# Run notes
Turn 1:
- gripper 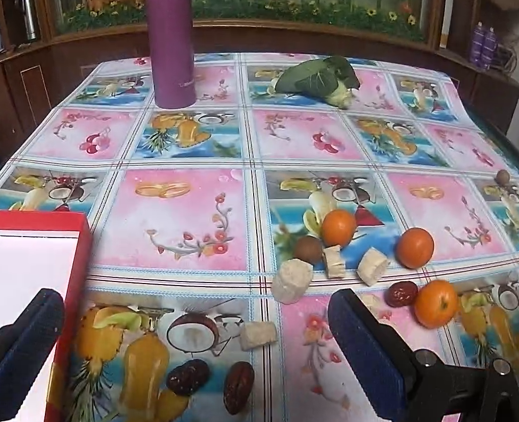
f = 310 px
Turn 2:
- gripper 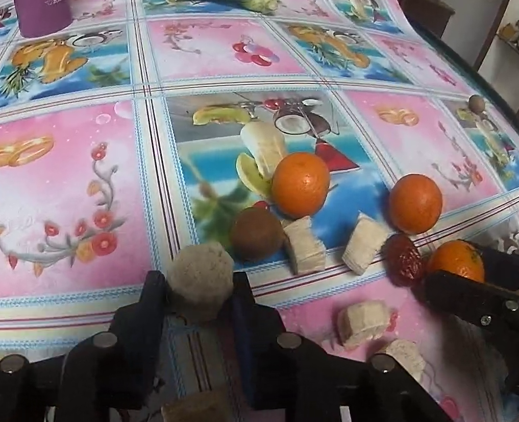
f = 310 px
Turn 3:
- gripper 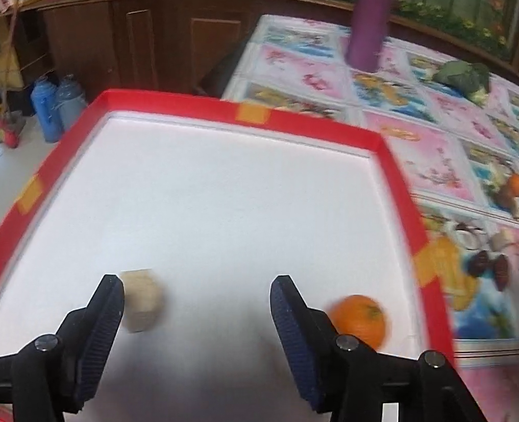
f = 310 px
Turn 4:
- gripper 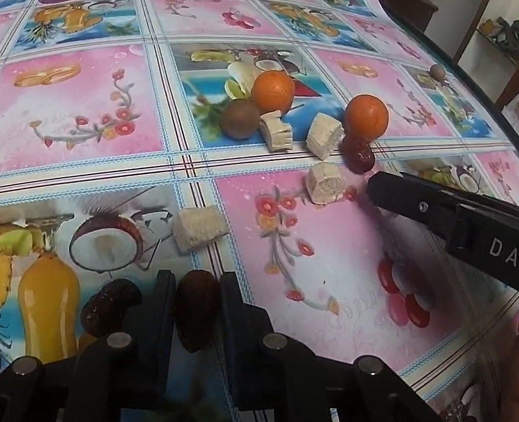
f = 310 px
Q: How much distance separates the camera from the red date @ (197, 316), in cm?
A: 11.1 cm
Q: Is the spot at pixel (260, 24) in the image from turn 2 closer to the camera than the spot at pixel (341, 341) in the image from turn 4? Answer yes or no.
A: No
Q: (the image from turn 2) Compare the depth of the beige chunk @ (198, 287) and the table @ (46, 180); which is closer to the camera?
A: The beige chunk
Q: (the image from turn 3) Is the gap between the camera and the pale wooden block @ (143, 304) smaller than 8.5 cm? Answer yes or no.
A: No
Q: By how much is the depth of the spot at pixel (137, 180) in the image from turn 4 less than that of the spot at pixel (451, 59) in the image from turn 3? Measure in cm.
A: 40.9 cm
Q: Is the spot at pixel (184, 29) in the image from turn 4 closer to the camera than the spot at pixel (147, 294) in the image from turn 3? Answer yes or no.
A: No
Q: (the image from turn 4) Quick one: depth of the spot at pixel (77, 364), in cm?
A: 5.9 cm
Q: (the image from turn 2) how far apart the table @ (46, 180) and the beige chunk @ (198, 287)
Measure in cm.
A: 10.8 cm
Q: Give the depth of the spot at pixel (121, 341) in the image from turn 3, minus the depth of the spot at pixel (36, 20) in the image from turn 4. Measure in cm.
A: -9.0 cm
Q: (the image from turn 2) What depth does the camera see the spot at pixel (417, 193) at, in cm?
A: 15.4 cm
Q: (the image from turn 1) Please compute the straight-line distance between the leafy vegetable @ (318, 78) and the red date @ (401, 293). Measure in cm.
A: 36.3 cm
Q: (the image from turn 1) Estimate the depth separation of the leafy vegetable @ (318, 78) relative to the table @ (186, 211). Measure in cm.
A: 18.6 cm
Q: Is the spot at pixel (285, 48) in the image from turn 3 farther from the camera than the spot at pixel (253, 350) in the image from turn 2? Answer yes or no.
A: Yes
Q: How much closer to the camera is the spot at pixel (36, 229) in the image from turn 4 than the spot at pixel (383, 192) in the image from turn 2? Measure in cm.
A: 6.8 cm
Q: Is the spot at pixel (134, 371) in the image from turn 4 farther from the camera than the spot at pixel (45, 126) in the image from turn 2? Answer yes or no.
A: No
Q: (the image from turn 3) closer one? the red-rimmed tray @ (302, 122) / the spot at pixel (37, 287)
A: The spot at pixel (37, 287)
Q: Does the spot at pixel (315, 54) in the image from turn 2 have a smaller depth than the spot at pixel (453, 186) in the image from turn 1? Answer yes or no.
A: Yes
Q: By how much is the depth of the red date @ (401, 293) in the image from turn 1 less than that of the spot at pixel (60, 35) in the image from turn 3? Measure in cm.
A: 93.0 cm
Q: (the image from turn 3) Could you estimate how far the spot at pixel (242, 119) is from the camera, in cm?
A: 27.0 cm
